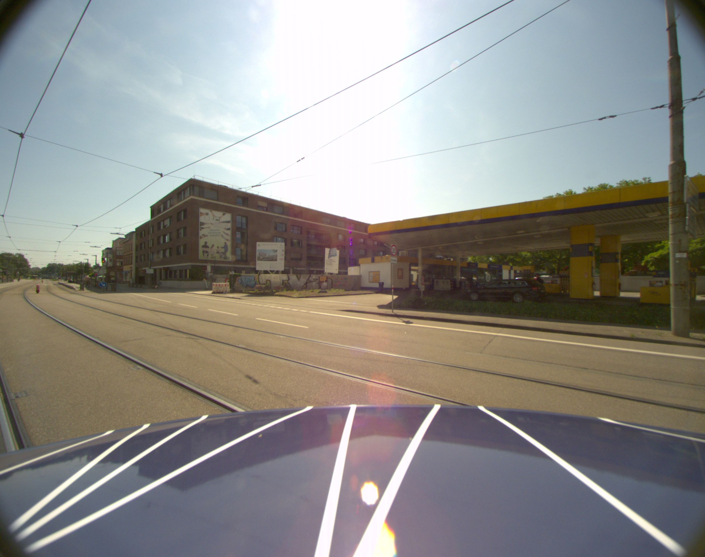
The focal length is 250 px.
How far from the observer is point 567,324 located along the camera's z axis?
9.09m

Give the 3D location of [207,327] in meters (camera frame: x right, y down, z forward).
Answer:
(-5.04, 1.59, 8.50)

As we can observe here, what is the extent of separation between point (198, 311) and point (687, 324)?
19.5m

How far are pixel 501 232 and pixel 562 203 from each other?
5.19 meters

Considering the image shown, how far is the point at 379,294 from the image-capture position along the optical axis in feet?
75.7

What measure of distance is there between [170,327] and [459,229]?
16.0m

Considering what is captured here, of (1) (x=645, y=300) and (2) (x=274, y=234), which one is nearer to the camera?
(1) (x=645, y=300)

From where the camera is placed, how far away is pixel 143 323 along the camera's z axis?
913 cm

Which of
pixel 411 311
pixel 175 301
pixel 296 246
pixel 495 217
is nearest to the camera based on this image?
pixel 411 311

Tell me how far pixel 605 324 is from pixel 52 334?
18285 mm

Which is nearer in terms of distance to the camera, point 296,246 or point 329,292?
point 329,292

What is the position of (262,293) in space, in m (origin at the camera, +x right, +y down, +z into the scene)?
(-8.98, 1.16, 24.29)

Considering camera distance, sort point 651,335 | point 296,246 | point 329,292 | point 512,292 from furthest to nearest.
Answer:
1. point 296,246
2. point 329,292
3. point 512,292
4. point 651,335

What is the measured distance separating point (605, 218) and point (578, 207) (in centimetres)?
297

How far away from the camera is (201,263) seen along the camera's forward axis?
131 ft

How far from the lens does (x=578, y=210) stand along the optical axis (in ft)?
38.0

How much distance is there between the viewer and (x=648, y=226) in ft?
49.0

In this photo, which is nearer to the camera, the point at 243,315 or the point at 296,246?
the point at 243,315

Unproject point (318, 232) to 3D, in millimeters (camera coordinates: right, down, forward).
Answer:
(-8739, -11887, 60624)

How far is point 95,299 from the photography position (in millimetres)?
18984

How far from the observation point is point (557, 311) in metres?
10.3

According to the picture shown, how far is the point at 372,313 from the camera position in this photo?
12.5 meters

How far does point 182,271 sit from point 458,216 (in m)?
45.9
